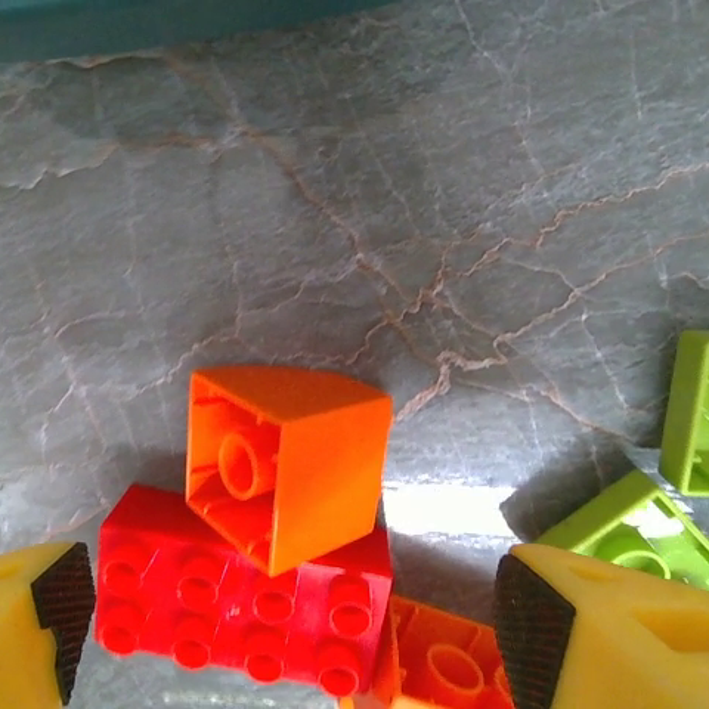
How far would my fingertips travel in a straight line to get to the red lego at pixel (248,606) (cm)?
3.8cm
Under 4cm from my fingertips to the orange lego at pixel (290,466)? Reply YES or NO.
YES
